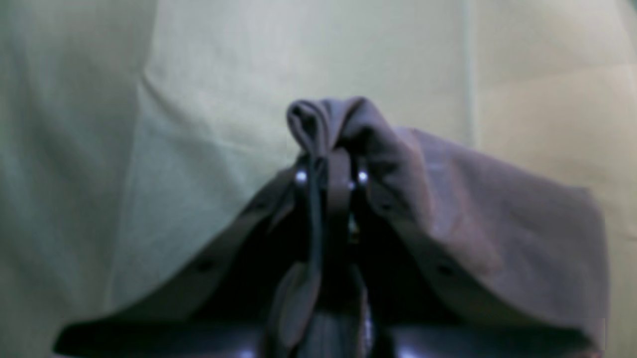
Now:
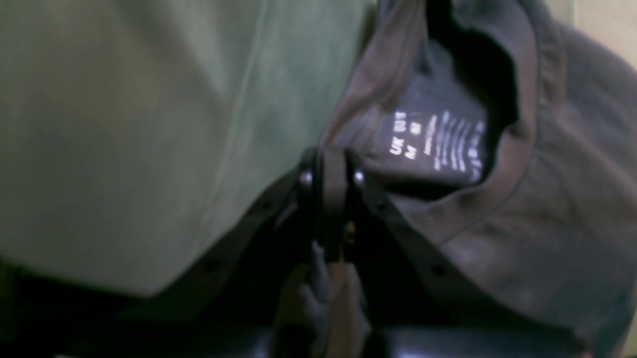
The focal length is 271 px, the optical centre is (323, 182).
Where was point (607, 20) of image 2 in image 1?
[514, 99]
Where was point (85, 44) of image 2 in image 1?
out of view
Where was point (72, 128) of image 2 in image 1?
out of view
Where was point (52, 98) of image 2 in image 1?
out of view
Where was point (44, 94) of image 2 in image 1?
out of view
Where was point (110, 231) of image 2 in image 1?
out of view
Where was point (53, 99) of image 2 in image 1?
out of view
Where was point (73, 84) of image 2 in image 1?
out of view
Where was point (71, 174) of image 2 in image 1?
out of view
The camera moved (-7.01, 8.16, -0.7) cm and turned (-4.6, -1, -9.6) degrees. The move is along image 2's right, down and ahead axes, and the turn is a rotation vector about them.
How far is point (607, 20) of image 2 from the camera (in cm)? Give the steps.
Match in image 1: (514, 99)
Lens distortion: too large to triangulate
Depth ≈ 23.2 cm
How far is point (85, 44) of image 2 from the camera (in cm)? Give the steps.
Match in image 1: out of view, so can't triangulate
Depth ≈ 14.1 cm
